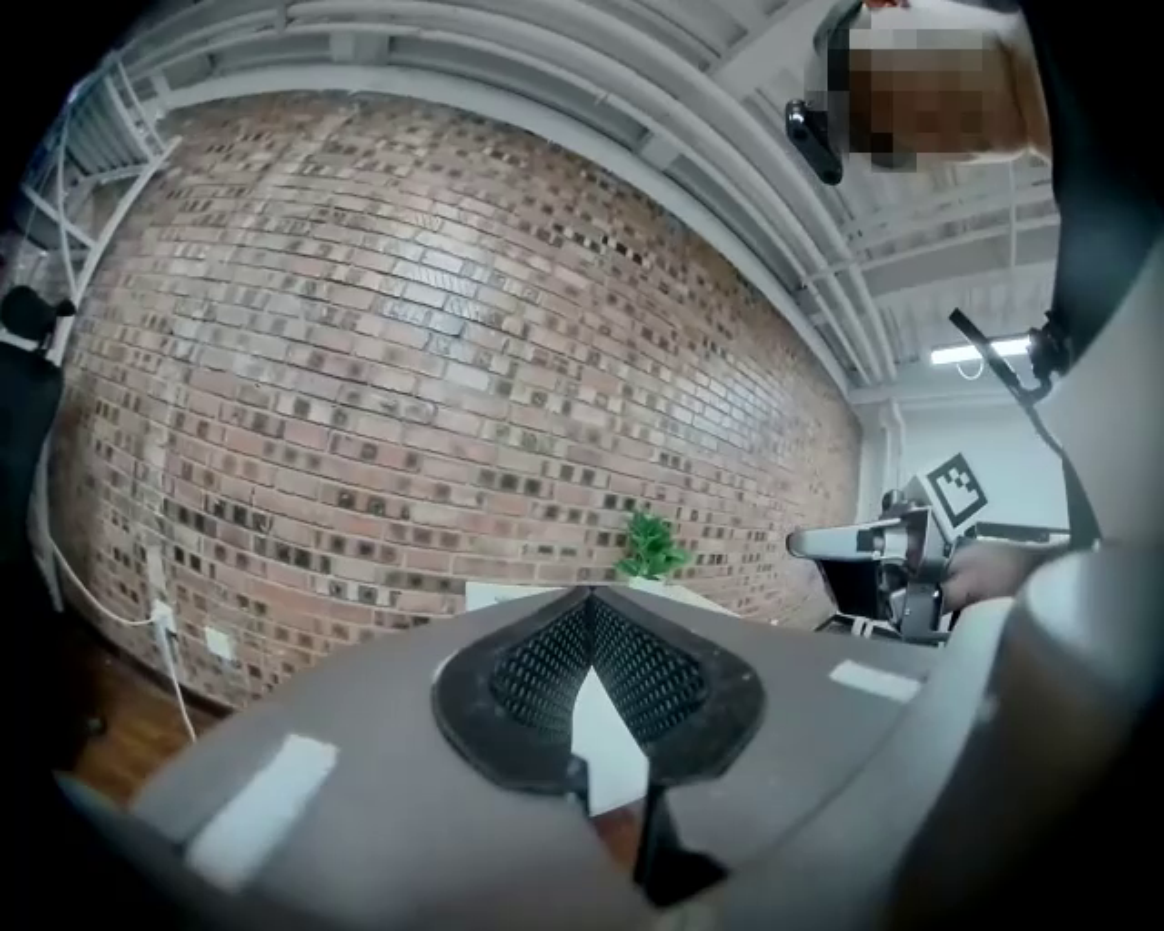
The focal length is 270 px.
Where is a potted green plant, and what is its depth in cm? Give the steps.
Position in the image: (652, 557)
Edges: (625, 572), (670, 527)
Size in the image = sqrt((670 - 625)**2 + (572 - 527)**2) = 64 px
Actual size ~ 18.4 cm
Distance = focal length * actual size / size in the image = 270 * 18.4 / 64 = 77.6 cm
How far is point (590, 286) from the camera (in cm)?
81.2
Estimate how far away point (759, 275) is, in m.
1.309
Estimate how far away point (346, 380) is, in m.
0.527
